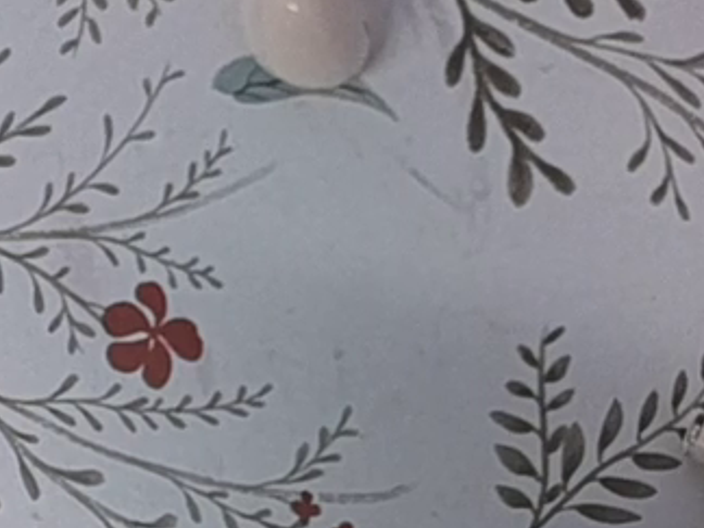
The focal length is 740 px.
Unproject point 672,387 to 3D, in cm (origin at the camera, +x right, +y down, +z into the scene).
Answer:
(4.0, 1.5, 8.6)

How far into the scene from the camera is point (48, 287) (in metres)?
0.101

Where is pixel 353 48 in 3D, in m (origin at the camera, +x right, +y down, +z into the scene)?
(0.000, -0.026, 0.089)

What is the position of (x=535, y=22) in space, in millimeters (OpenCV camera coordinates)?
(23, -32, 92)

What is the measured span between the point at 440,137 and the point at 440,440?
1.50 inches

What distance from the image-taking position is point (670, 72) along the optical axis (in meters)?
0.089

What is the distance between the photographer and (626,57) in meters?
0.090

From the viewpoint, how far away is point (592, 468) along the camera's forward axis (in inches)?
3.44

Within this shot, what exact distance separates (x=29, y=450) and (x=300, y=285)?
1.90 inches

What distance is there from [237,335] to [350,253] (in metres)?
0.018

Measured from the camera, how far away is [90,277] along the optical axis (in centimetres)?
10.0

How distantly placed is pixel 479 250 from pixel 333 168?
2.1 centimetres

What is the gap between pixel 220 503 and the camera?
9.5 cm

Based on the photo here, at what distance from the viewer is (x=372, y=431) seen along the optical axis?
3.63 inches

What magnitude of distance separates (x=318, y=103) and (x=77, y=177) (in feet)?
0.119

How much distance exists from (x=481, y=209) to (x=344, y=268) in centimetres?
1.9

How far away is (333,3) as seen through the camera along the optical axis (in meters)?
0.082

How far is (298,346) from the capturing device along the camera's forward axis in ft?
0.310
